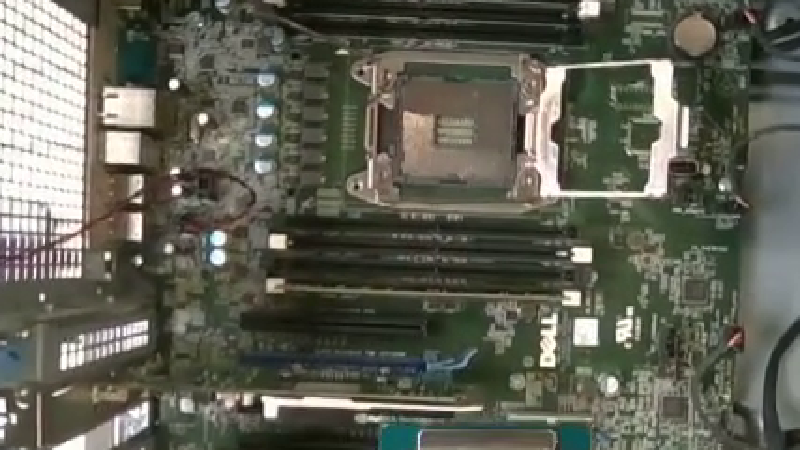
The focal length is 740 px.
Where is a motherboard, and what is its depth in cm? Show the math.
Location: (446, 167)
Endpoints: (149, 249), (739, 266)
Apparent span = √((739 − 149)² + (266 − 249)²) = 590 px
True span ≈ 29.0 cm
Depth = focal length × true span ÷ apparent span = 740 × 29.0 ÷ 590 = 36.4 cm
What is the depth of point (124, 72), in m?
0.347
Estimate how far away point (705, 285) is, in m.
0.366
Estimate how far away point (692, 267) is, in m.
0.366
